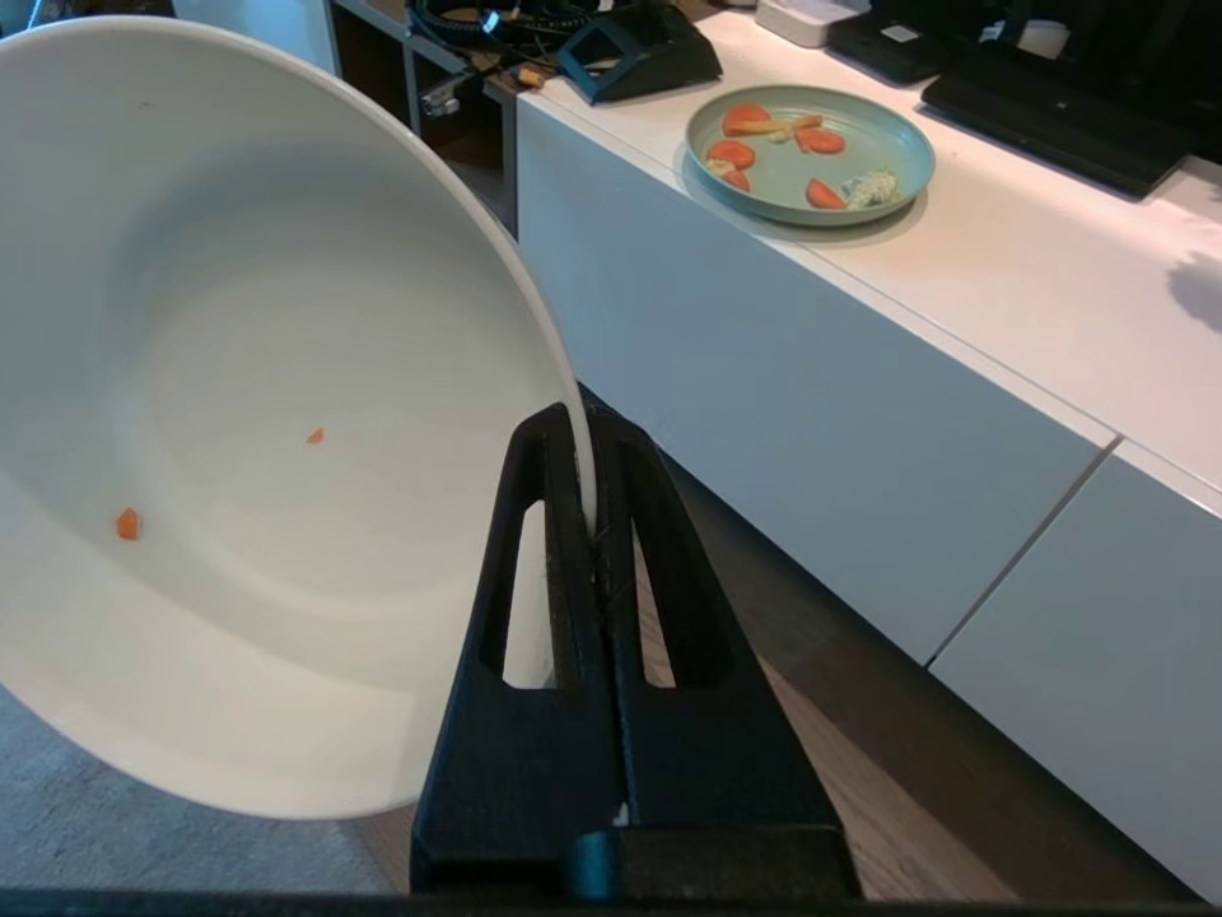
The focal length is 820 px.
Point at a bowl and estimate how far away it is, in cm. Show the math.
Pixel: (887, 144)
Edges: (693, 156), (933, 156)
Size in the image = 933 - 693 = 240 px
Physical size ≈ 18.8 cm
Depth = focal length · physical size / size in the image = 820 · 18.8 / 240 = 64.2 cm
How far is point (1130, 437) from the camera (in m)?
0.493
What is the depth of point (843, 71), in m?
0.794
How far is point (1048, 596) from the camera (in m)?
0.579
